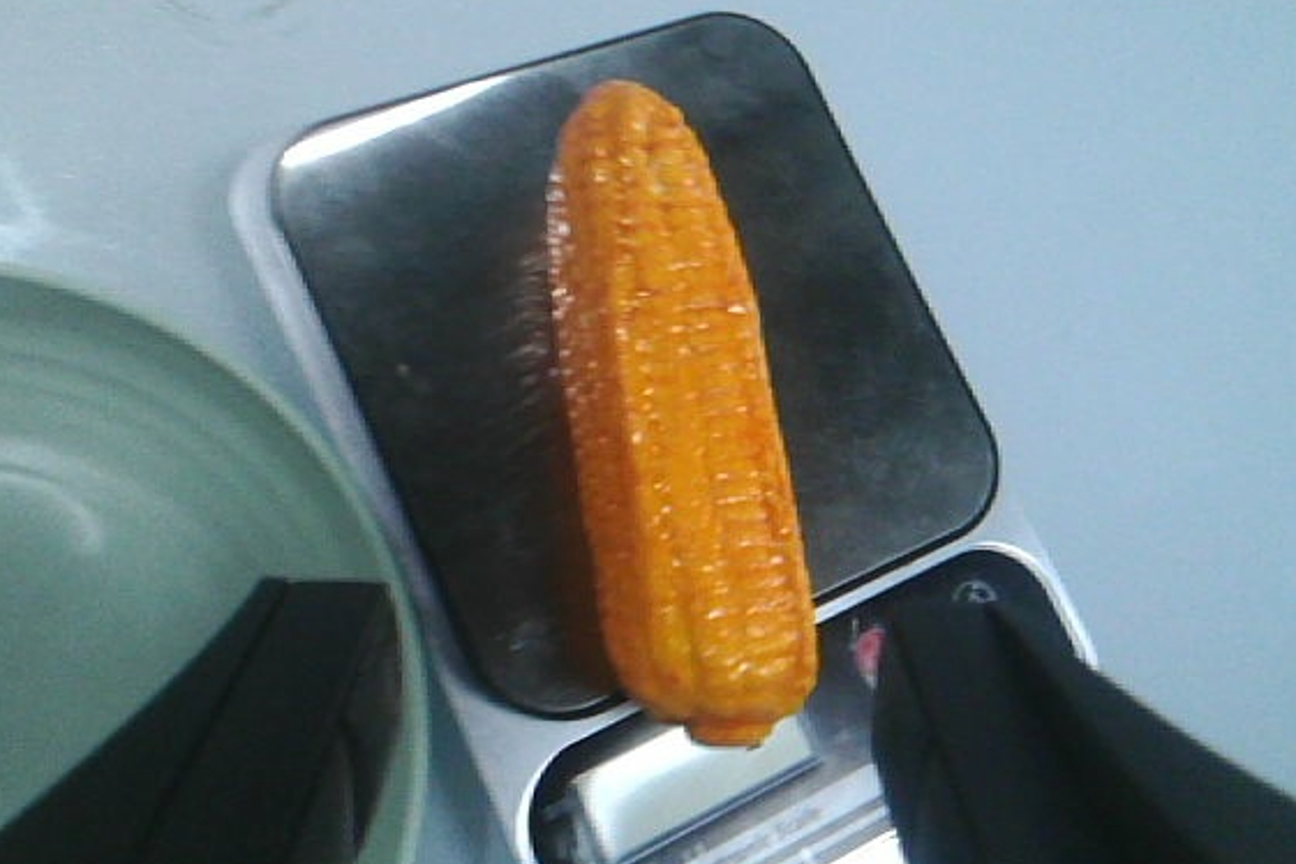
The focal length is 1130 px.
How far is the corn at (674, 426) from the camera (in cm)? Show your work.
True size ≈ 13.2 cm
Opposite edges: (616, 83), (728, 743)
Apparent size = √((728 − 616)² + (743 − 83)²) = 669 px
Distance from the camera = focal length × true size ÷ apparent size = 1130 × 13.2 ÷ 669 = 22.3 cm
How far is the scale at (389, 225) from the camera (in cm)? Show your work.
True size ≈ 19.3 cm
Opposite edges: (498, 73), (847, 854)
Apparent size = √((847 − 498)² + (854 − 73)²) = 855 px
Distance from the camera = focal length × true size ÷ apparent size = 1130 × 19.3 ÷ 855 = 25.5 cm
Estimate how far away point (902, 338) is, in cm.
27.1
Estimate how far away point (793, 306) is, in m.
0.27
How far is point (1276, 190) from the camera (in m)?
0.36
